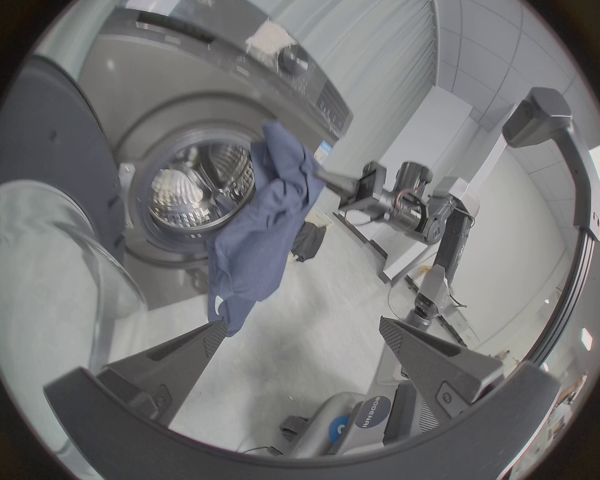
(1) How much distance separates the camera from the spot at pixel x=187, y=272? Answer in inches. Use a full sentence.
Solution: By my estimate, the spot at pixel x=187, y=272 is 17.1 inches from the camera.
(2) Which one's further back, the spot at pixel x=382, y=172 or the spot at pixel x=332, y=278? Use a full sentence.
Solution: Comparing the spot at pixel x=382, y=172 with the spot at pixel x=332, y=278, the object at greater depth is the spot at pixel x=332, y=278.
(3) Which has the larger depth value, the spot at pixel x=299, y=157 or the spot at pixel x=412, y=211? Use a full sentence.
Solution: Depth comparison of the spot at pixel x=299, y=157 and the spot at pixel x=412, y=211: the farther is the spot at pixel x=412, y=211.
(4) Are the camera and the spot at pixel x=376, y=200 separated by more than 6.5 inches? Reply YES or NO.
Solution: YES.
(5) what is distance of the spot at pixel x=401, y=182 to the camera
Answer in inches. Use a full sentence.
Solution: The depth of the spot at pixel x=401, y=182 is 10.3 inches.
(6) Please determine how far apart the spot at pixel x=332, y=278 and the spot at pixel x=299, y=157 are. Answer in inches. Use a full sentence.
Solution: The distance separating the spot at pixel x=332, y=278 and the spot at pixel x=299, y=157 is roughly 46.3 inches.
